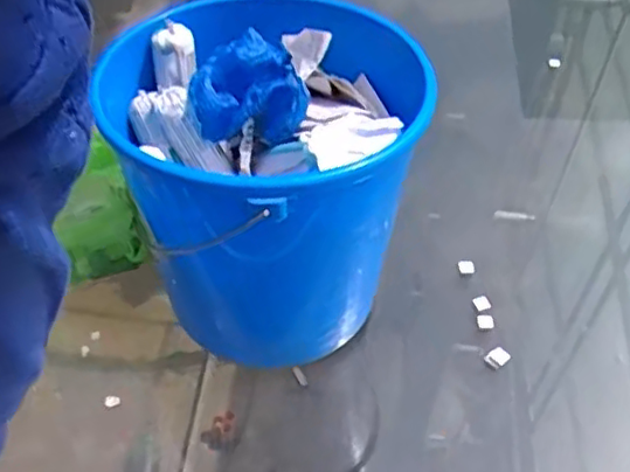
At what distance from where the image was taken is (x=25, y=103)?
0.113 meters

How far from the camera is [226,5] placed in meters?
0.852

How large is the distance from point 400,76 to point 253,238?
0.346 metres

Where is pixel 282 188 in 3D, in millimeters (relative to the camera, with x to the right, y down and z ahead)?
(-29, -42, 652)

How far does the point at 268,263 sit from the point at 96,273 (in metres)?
0.277

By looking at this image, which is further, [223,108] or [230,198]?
[223,108]

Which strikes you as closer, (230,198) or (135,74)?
(230,198)

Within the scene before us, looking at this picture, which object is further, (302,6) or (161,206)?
(302,6)

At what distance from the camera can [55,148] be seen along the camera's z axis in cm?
12.9

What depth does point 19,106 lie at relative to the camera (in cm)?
11.2

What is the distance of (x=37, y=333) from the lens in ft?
0.618

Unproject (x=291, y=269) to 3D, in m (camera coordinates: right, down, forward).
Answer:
(-0.028, 0.040, 0.880)

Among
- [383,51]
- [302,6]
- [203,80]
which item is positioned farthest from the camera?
[383,51]

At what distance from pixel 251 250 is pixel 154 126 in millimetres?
182

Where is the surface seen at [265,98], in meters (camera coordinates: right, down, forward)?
(-0.052, -0.145, 0.780)

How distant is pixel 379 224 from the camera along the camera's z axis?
86.4 centimetres

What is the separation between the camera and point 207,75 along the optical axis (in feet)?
2.503

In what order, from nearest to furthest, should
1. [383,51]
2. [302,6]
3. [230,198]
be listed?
1. [230,198]
2. [302,6]
3. [383,51]

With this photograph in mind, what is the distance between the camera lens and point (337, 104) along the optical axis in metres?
0.858

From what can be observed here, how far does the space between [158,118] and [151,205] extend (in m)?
0.101

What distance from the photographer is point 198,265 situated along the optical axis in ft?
2.905

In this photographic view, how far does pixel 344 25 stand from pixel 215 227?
0.347 m
